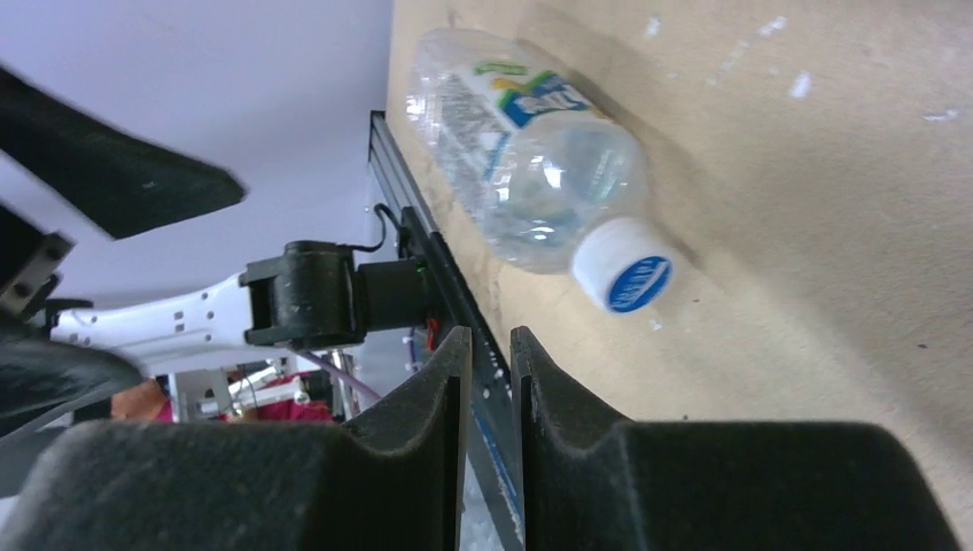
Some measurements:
**Question:** Does the bottle measure less than 30 mm from side to side? Answer yes or no.
**Answer:** no

**Question:** What depth would a depth sensor at the camera report for the bottle (millimetres)?
**Answer:** 174

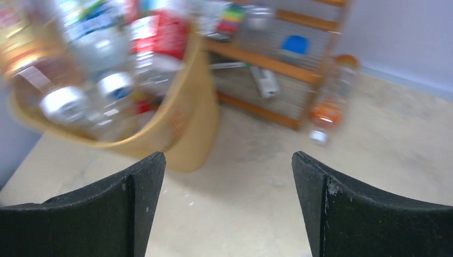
**Question:** Does the orange bottle at (327, 112) measure less than 80 mm from side to side? Answer yes or no.
**Answer:** yes

**Question:** What depth would a depth sensor at the camera report for the orange bottle at (327, 112) (millimetres)?
**Answer:** 490

